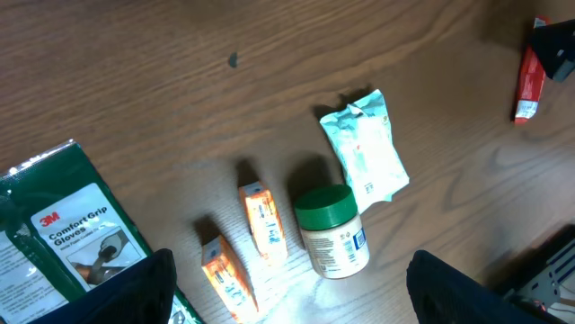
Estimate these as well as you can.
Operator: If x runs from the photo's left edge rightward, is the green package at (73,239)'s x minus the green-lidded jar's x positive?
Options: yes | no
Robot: no
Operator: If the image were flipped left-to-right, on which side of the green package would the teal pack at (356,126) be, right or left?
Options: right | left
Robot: left
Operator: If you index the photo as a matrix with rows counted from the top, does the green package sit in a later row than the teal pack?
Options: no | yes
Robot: yes
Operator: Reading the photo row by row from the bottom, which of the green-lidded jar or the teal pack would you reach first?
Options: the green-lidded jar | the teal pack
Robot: the green-lidded jar
